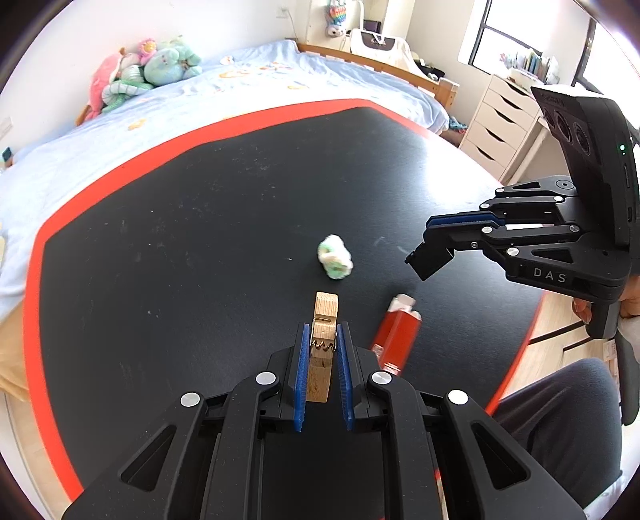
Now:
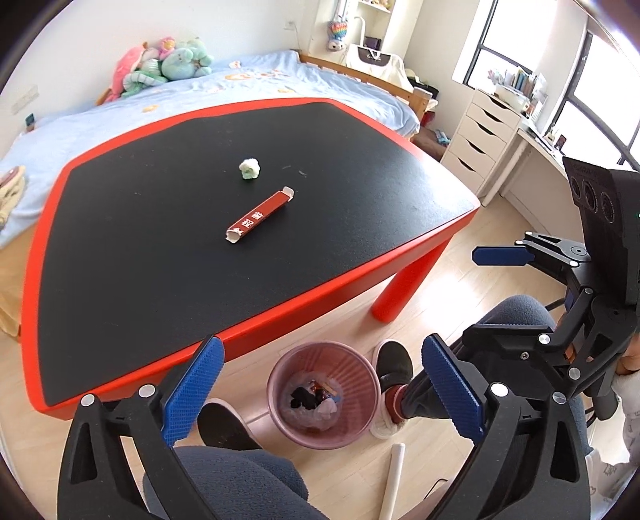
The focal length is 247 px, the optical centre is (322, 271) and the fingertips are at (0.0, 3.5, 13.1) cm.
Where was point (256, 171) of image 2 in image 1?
[348, 264]
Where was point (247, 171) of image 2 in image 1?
[335, 267]
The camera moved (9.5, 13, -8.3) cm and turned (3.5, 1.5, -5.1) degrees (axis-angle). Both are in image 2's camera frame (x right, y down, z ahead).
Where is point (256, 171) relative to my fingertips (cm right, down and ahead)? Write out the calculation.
Match in image 1: (348, 264)
Lens distortion: too large to triangulate
Estimated depth ~ 28.4 cm
Right of the camera ~ -8.3 cm
Down from the camera ~ -12.6 cm
From the fingertips = (right, down, depth) - fingertips = (-8.3, -12.6, 28.4) - (0.0, 3.5, 13.1) = (-8.3, -16.1, 15.3) cm
Is that point where the fingertips would close? no
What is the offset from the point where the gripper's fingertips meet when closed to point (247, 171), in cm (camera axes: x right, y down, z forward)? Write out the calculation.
Match in image 1: (335, 267)
Lens distortion: too large to triangulate
Estimated depth ~ 27.8 cm
Right of the camera ~ -9.4 cm
Down from the camera ~ -12.4 cm
From the fingertips = (right, down, depth) - fingertips = (-9.4, -12.4, 27.8) - (0.0, 3.5, 13.1) = (-9.4, -15.9, 14.7) cm
Is that point where the fingertips would close? no
